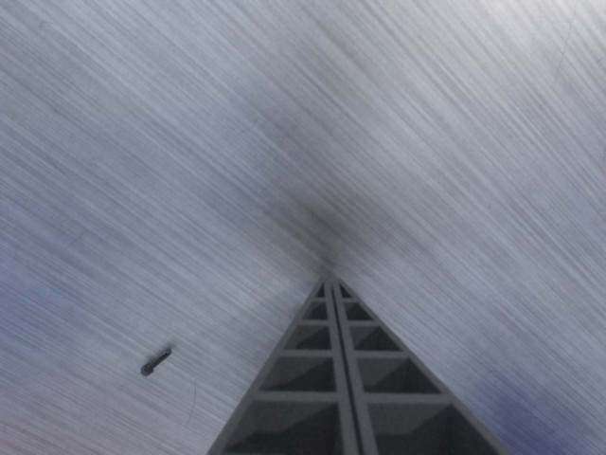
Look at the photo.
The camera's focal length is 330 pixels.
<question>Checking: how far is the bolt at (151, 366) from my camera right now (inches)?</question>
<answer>Close to 5.8 in.</answer>
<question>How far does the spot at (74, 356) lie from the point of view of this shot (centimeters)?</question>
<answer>Somewhere near 15.0 cm.</answer>
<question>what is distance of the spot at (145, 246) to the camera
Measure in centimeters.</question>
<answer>Looks like 13.0 cm.</answer>
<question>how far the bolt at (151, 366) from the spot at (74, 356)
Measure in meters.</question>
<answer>Around 0.036 m.</answer>
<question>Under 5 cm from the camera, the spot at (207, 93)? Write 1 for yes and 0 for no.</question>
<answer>0</answer>
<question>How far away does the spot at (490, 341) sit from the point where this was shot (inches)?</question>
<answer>5.7 in from the camera.</answer>
